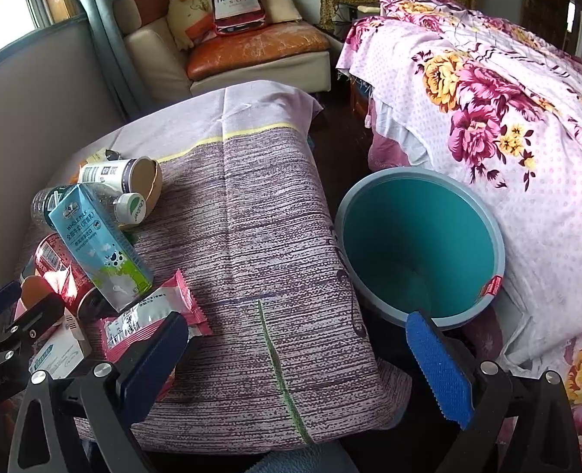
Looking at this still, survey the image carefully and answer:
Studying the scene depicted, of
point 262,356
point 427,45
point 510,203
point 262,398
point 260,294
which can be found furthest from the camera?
point 427,45

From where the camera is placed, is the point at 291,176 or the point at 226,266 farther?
the point at 291,176

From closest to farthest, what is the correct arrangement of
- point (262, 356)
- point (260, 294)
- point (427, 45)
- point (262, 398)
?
point (262, 398)
point (262, 356)
point (260, 294)
point (427, 45)

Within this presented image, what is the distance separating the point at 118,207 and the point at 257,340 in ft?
0.61

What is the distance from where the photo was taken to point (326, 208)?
28.7cm

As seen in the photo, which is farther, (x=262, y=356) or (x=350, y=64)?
(x=350, y=64)

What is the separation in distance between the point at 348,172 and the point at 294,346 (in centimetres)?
94.1

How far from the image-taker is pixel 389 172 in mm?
358

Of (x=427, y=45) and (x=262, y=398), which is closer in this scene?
(x=262, y=398)

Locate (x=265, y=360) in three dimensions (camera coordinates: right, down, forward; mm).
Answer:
(-21, 99, 195)

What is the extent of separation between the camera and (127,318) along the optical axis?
185 mm

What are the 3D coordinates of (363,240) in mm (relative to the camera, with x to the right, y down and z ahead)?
(116, 6, 417)

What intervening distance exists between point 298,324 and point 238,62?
1.10 meters

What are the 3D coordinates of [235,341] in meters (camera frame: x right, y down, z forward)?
(-0.046, 0.088, 0.207)

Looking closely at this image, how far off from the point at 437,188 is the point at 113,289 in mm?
433

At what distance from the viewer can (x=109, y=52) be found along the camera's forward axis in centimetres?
68.5

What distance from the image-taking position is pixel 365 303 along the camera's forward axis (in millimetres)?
266

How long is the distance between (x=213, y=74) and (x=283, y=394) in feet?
3.84

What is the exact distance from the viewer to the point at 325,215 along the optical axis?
0.894 ft

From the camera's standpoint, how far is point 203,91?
995mm

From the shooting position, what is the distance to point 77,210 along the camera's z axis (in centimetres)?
18.5

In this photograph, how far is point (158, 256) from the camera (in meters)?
0.27

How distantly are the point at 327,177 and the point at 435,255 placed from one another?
2.251 feet
